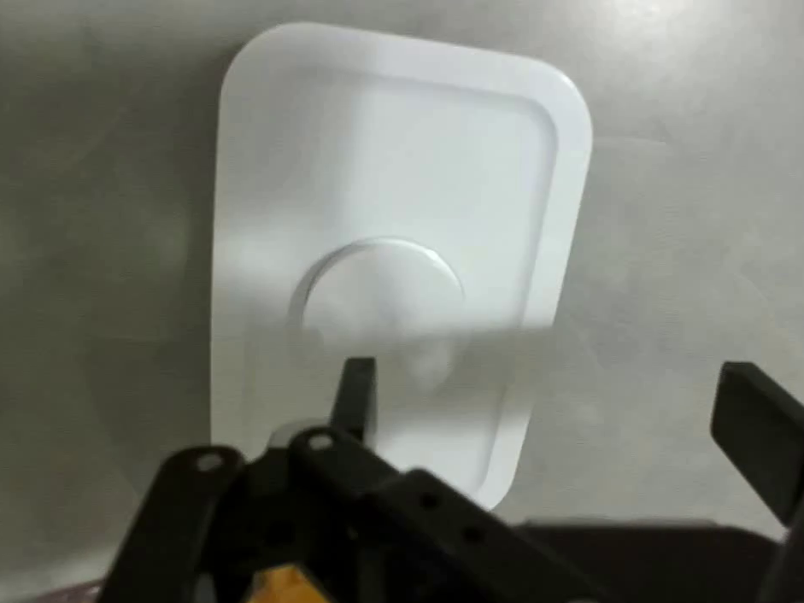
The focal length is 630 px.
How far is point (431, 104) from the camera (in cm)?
17.8
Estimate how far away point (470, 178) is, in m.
0.186
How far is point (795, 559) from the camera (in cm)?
7.8
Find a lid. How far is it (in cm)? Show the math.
Location: (451, 163)
Edge pixels: (214, 219), (560, 294)
Size in pixels = √((560 − 214)² + (294 − 219)²) = 354 px
Physical size ≈ 10.6 cm
Distance = focal length × physical size / size in pixels = 630 × 10.6 / 354 = 18.9 cm
